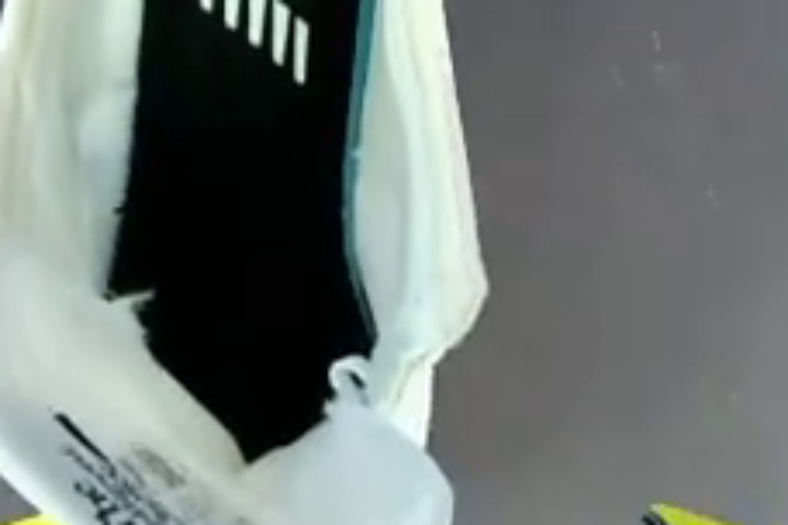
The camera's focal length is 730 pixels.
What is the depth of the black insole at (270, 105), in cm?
17.4
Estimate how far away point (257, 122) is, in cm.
16.9
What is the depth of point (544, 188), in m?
0.224
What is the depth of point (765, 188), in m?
0.231
